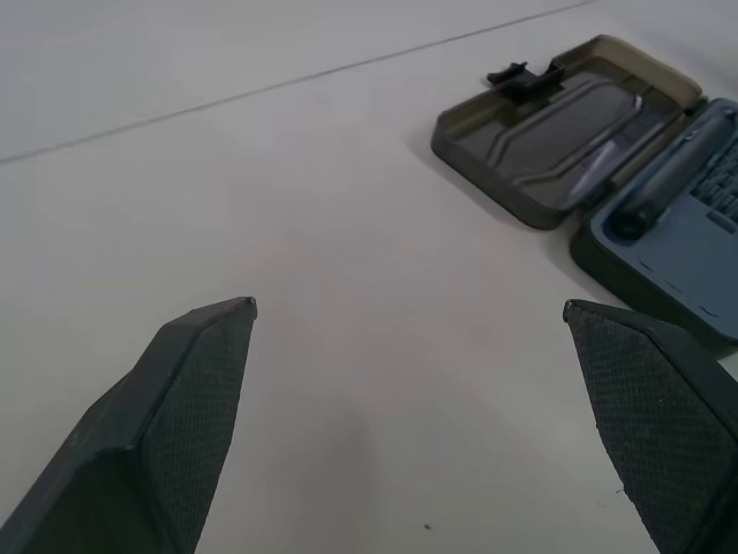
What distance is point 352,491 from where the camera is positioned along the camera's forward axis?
13.2cm

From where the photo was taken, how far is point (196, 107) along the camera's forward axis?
224 millimetres

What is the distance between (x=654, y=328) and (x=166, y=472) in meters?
0.08

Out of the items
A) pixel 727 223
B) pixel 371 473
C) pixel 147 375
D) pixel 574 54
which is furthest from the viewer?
pixel 574 54

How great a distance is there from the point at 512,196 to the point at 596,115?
120 mm

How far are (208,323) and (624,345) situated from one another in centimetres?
7.2

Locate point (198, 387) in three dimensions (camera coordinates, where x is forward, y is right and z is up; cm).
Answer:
(7.1, -2.7, -1.7)

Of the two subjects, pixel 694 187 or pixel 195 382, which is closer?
pixel 195 382

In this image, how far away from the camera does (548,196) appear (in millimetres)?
227

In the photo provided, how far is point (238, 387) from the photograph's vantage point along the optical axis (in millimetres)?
90

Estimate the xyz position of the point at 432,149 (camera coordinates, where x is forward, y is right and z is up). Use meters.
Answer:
(0.241, 0.034, 0.069)

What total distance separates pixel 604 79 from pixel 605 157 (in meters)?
0.10

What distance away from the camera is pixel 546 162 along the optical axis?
0.813ft

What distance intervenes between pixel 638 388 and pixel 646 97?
0.31 m

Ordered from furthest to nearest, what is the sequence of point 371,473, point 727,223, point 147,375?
1. point 727,223
2. point 371,473
3. point 147,375

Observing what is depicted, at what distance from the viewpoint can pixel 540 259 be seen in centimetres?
21.8

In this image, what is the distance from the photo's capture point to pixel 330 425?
0.466 feet

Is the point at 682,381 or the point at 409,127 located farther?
the point at 409,127

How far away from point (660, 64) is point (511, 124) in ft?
0.49

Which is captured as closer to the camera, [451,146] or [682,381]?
[682,381]

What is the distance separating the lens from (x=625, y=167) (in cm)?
25.0

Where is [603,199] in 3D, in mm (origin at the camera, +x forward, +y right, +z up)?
(232, 121, 41)

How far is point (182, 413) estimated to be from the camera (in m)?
0.07
